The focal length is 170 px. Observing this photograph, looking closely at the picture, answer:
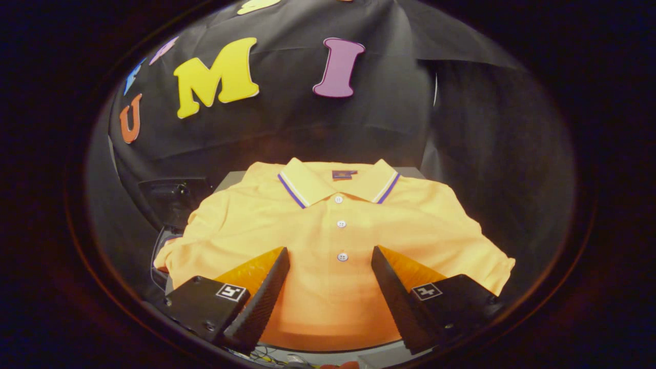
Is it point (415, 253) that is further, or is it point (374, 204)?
point (374, 204)

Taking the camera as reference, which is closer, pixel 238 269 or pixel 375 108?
pixel 238 269

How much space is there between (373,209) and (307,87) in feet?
1.683

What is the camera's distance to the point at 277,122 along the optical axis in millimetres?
530

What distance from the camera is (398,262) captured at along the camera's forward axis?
0.103 m

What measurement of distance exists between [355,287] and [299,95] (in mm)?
592

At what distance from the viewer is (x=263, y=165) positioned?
282 mm

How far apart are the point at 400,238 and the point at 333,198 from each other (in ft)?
0.309

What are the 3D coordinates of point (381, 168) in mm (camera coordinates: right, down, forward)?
(74, -31, 240)

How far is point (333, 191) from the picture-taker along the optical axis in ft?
0.673

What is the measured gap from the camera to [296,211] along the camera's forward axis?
7.06 inches

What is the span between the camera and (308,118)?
1.780 feet

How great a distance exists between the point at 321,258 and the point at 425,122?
0.625m

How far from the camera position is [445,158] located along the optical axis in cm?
45.5

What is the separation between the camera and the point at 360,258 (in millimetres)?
129

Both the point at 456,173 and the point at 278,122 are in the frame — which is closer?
the point at 456,173

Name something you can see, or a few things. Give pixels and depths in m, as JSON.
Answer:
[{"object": "yellow polo shirt", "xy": [328, 241], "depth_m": 0.145}, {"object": "grey table", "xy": [231, 178], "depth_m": 0.267}]

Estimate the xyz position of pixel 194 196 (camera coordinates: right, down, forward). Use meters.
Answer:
(-0.325, 0.025, 0.285)
